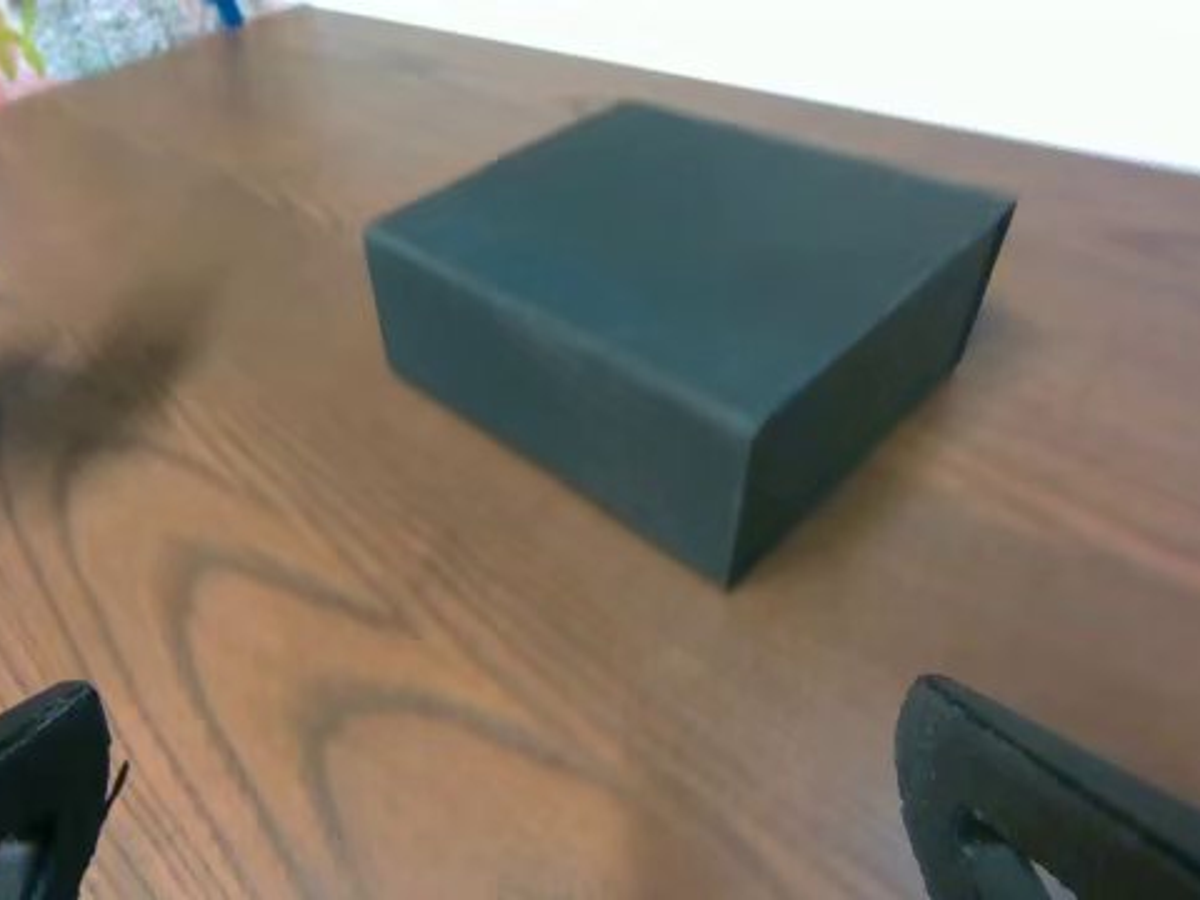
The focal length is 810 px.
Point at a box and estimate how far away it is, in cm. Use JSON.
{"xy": [678, 298], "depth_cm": 29.3}
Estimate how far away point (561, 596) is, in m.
0.30
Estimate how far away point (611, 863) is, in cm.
23.2
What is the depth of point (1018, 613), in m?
0.28
